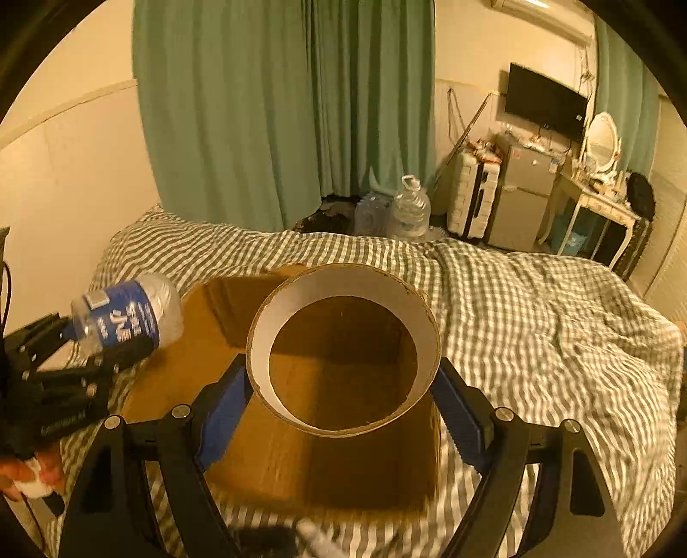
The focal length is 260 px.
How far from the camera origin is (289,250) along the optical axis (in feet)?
1.865

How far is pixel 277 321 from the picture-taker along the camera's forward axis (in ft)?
0.411

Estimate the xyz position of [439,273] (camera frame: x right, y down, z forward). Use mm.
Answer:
(183, -28, 482)

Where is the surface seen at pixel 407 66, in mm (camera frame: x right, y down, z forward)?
(463, -1588, 1357)

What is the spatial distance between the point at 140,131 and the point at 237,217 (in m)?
0.729

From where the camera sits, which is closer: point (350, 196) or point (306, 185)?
point (306, 185)

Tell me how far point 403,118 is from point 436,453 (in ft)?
6.765

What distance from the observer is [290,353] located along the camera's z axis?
1.228 feet

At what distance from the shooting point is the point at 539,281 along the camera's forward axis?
1.510 ft

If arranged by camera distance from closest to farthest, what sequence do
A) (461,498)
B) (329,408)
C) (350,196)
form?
(461,498), (329,408), (350,196)

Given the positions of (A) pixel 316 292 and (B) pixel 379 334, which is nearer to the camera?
(A) pixel 316 292

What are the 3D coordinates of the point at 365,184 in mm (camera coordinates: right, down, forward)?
(181, -830, 2013)

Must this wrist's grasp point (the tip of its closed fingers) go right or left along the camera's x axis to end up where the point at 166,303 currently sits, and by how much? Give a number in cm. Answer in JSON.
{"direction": "left", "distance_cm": 13.0}

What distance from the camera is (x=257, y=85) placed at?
3.391ft

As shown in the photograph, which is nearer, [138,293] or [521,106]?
[138,293]

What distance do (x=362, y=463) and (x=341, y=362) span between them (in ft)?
0.485

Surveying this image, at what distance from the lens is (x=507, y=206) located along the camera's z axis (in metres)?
1.513

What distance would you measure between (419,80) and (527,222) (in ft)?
4.295

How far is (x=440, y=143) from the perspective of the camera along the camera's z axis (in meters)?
1.730

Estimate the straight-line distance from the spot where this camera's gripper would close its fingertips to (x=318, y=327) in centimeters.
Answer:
20.5

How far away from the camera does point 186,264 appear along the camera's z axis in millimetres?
479

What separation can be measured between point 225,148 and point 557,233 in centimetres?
234.9

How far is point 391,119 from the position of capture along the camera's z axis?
167.4 cm

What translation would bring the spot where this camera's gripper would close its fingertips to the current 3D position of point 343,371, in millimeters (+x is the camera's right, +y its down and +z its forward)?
(0, 79, 228)

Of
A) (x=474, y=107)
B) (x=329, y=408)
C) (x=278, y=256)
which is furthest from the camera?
(x=474, y=107)

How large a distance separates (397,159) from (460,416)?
209.7 centimetres

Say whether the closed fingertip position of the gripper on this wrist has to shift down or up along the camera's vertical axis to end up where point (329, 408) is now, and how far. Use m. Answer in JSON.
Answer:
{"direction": "down", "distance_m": 0.117}
